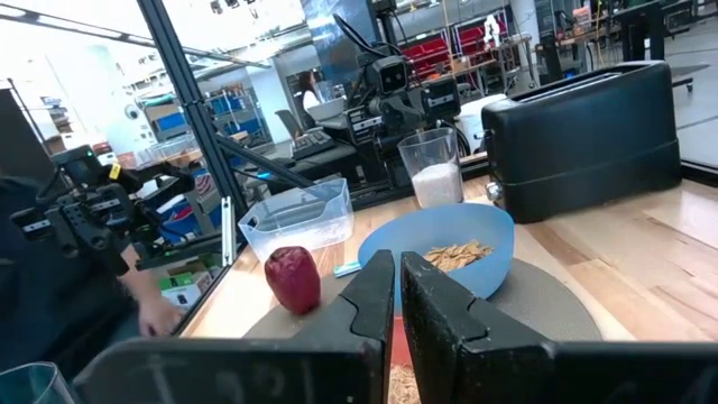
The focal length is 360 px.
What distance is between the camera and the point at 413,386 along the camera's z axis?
10.82 inches

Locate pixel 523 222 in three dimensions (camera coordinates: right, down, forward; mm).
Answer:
(223, 25, 511)

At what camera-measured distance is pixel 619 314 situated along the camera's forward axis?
309 millimetres

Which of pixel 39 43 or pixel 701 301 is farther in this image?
pixel 39 43

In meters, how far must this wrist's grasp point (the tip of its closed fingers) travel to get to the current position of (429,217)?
0.373

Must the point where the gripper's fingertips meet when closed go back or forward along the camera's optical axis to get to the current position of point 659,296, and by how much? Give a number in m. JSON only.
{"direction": "forward", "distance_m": 0.206}

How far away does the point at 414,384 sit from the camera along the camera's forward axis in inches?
10.88

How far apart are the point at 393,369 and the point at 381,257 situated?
0.243 meters

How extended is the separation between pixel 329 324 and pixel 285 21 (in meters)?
5.285

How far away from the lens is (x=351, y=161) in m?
1.184

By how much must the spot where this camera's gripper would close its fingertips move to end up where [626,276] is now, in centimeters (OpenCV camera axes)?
(24.3, 5.1, 24.0)

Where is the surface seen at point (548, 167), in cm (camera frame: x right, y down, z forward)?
(24.1, -4.9, 47.8)

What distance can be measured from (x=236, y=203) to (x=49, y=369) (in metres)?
0.609

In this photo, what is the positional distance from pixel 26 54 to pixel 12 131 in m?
1.550

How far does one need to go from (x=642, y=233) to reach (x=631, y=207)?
0.245 feet

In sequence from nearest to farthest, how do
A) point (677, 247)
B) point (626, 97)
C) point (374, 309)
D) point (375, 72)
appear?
point (374, 309) < point (677, 247) < point (626, 97) < point (375, 72)

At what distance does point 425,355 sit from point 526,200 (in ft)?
1.543

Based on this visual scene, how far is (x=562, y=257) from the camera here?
0.409 metres

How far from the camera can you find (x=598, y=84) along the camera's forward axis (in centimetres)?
44.9

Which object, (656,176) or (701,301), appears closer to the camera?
(701,301)

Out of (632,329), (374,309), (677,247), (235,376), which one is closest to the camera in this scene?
(235,376)

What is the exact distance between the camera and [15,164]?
2359mm

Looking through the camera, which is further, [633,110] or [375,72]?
[375,72]

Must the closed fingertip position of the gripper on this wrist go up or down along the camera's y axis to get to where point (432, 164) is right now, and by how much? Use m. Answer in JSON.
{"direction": "up", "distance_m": 0.076}

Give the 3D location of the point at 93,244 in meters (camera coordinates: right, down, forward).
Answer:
(-0.359, 0.052, 0.476)

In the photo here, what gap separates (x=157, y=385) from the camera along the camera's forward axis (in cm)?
3.6

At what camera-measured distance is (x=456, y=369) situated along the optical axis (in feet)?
0.194
